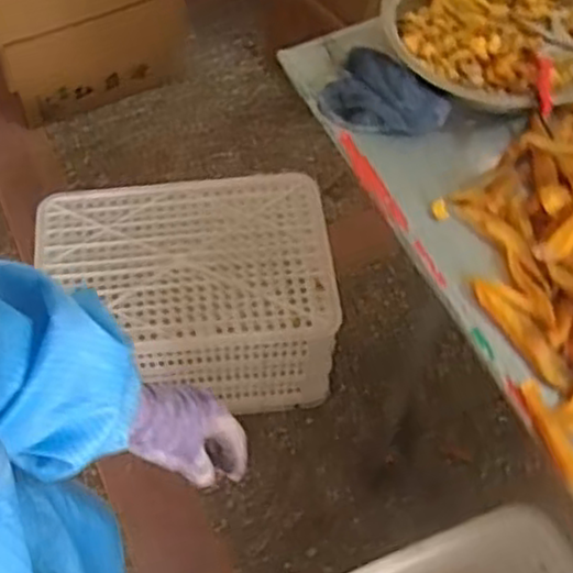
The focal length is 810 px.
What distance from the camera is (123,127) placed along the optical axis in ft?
6.260

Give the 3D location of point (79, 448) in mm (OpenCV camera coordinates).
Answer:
(-146, 114, 559)

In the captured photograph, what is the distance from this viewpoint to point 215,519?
1.441 m

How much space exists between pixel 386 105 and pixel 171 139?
3.524 ft

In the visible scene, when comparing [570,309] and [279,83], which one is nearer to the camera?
[570,309]

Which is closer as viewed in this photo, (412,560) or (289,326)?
(412,560)

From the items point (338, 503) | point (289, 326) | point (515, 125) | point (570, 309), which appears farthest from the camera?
point (338, 503)

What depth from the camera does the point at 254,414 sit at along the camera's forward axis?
1.568 m

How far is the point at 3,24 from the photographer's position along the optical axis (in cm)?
162.7

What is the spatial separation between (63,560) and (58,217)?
877 millimetres

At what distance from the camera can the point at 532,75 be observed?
92.3 centimetres

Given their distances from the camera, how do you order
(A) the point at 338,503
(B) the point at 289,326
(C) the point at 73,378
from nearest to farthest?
(C) the point at 73,378 < (B) the point at 289,326 < (A) the point at 338,503

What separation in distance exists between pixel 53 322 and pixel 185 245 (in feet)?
2.922

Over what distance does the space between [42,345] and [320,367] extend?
3.289 ft

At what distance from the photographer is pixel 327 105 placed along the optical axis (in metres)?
0.962

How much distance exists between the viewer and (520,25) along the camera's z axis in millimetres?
992

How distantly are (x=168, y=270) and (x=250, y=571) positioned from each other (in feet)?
1.802

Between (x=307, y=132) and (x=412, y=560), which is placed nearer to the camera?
(x=412, y=560)

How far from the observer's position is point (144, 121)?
75.91 inches

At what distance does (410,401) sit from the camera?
163.2 cm

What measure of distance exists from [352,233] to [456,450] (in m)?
0.511

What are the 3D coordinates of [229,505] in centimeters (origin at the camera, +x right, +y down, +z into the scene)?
(-10.5, 39.2, 144.6)

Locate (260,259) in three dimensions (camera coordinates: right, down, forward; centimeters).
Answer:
(-4.9, -4.9, 142.5)
